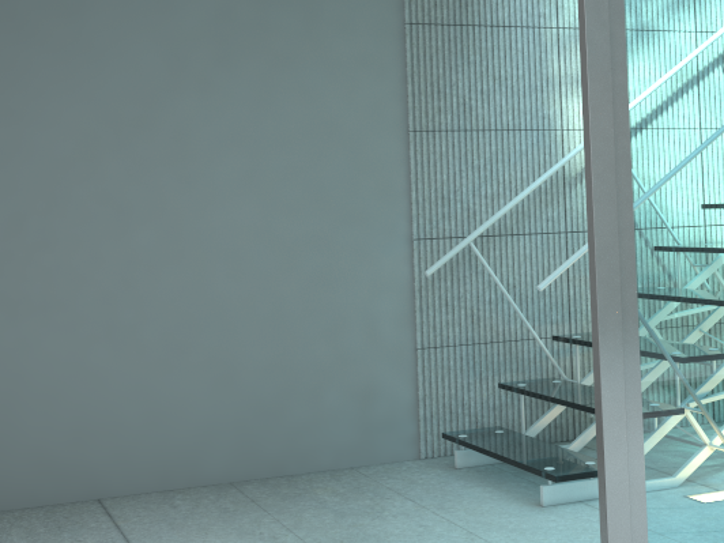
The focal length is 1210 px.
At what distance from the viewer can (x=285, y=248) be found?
4323mm

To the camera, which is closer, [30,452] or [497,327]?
[30,452]

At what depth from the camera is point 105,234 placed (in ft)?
13.5

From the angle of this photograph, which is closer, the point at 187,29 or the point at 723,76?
the point at 723,76

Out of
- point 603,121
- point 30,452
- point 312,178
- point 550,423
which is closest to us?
point 603,121

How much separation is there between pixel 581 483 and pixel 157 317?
4.97 ft

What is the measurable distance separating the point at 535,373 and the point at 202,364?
1299 millimetres

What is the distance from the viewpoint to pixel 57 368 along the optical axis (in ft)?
13.4

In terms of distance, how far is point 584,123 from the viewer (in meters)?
2.49

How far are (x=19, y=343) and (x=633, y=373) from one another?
225 centimetres

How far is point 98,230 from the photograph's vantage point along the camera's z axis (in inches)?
161

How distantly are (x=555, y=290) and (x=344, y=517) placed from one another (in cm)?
143

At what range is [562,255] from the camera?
4.70 metres

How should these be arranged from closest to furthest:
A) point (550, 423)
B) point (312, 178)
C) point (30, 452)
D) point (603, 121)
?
point (603, 121), point (30, 452), point (312, 178), point (550, 423)

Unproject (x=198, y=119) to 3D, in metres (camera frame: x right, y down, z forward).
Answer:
(-0.57, -0.53, 4.20)

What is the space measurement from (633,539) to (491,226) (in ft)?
7.16

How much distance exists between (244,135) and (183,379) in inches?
34.1

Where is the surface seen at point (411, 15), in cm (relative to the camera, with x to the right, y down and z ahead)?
(19, -96, 445)

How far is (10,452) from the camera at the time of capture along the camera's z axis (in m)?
4.03

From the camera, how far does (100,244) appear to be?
4101mm

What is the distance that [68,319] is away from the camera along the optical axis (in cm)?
407

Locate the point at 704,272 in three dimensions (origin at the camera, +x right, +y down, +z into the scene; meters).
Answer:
(0.74, 0.00, 2.59)

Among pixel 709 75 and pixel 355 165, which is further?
pixel 355 165
